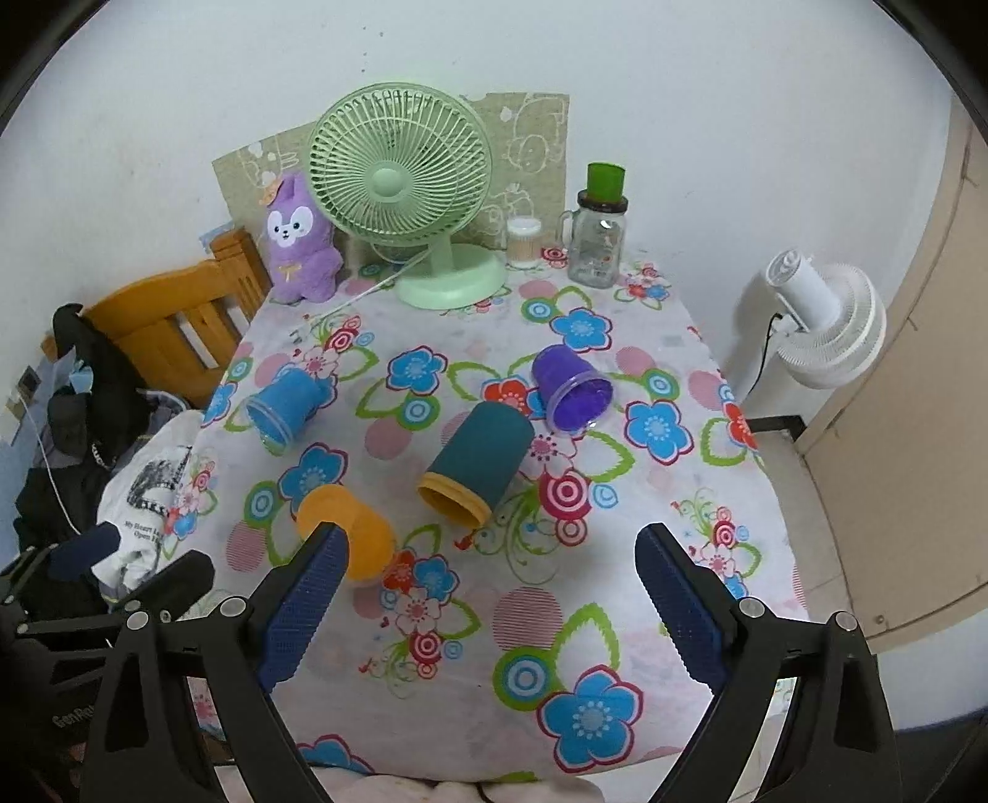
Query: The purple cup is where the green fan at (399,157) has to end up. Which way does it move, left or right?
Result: Right
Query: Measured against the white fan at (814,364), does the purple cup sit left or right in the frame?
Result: Left
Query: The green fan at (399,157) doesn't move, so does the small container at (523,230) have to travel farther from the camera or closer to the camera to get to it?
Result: Closer
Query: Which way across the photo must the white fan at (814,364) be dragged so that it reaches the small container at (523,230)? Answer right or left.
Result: Left
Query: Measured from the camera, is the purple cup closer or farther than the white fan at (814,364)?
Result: Closer
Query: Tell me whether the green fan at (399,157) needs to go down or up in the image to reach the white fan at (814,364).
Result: Down
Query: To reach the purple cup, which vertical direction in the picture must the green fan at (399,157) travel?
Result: Down
